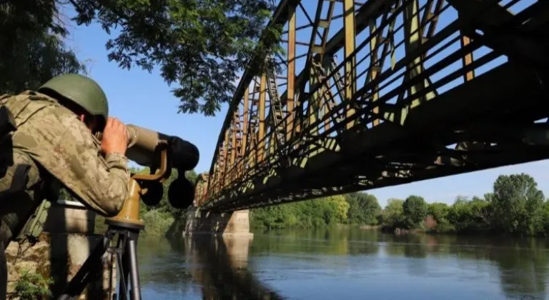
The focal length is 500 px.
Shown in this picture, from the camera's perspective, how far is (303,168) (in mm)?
13484

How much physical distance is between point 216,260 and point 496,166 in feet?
66.1

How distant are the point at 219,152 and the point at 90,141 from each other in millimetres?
44093

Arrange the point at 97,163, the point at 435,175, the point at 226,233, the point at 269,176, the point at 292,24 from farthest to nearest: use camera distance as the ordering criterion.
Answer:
the point at 226,233, the point at 269,176, the point at 292,24, the point at 435,175, the point at 97,163

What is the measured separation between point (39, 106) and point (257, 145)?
15766mm

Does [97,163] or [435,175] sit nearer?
[97,163]

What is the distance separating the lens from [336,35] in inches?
522

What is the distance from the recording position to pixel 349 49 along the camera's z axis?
34.6 feet

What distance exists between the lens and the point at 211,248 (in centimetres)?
3700

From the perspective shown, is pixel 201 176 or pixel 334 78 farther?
pixel 201 176

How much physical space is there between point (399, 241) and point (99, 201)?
5470 centimetres

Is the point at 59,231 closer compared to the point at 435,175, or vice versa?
the point at 59,231

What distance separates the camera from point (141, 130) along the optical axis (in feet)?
7.72

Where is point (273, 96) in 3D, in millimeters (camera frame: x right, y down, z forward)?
(-37, -1886, 17500)

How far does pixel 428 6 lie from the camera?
23.5 feet

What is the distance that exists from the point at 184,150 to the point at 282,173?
1313cm

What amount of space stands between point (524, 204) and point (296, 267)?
201 ft

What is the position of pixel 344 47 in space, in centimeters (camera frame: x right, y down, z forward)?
(151, -220, 1074)

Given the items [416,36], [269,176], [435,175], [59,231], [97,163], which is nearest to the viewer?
[97,163]

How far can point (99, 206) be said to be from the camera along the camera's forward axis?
6.53ft

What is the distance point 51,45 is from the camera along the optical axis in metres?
12.8

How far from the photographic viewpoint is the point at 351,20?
1089cm

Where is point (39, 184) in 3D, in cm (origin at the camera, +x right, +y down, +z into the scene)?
(-96, 14, 205)
